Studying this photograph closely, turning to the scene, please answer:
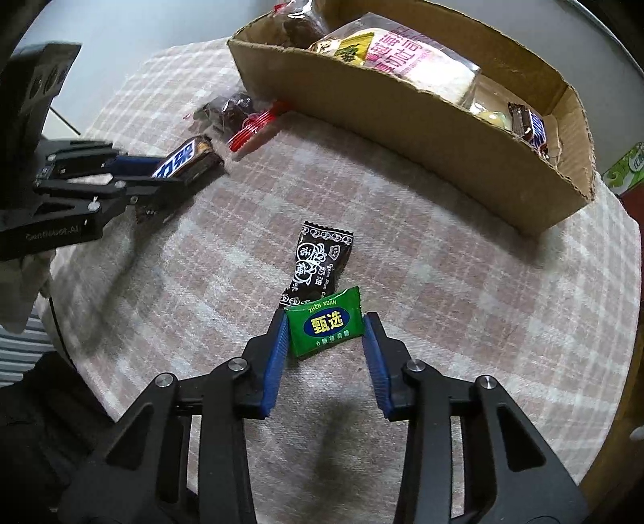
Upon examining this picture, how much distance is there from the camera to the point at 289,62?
0.365 ft

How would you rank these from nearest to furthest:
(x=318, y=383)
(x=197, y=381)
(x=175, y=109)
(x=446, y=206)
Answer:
(x=197, y=381) < (x=318, y=383) < (x=446, y=206) < (x=175, y=109)

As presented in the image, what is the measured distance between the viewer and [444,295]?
4.91 inches

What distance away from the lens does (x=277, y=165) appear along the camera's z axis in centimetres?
15.5

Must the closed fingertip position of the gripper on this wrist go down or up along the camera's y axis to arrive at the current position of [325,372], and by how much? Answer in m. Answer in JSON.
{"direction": "down", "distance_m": 0.024}

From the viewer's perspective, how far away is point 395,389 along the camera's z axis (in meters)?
0.068

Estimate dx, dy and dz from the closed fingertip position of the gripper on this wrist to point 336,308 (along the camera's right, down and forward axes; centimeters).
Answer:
(0.5, -1.1, -1.2)

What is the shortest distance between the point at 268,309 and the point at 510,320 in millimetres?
145

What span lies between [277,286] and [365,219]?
0.204 ft

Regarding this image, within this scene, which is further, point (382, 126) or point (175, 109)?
point (175, 109)

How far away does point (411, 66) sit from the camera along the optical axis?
12.2 cm

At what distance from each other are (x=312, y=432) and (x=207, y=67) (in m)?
0.352

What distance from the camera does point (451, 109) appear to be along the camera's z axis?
86 millimetres

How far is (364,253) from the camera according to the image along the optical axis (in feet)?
0.442

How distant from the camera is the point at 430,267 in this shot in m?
0.129

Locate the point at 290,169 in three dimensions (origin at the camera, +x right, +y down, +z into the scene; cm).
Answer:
(-2.1, -5.5, 15.3)

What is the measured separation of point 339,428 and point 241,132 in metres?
0.194

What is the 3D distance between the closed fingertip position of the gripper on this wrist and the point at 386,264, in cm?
4.6

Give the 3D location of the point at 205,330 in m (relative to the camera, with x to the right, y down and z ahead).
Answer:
(-0.068, 0.044, 0.129)

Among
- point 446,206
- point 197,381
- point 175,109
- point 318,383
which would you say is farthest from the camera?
point 175,109

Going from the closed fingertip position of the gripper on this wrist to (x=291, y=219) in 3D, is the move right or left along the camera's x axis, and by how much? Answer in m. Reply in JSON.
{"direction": "left", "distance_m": 0.020}

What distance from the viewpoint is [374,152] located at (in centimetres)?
15.1

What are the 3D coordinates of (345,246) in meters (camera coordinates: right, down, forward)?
(0.012, -0.005, 0.131)

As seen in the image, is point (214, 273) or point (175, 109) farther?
point (175, 109)

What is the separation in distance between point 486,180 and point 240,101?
16.9cm

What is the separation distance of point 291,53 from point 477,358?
20.0 cm

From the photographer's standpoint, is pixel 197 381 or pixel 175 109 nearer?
pixel 197 381
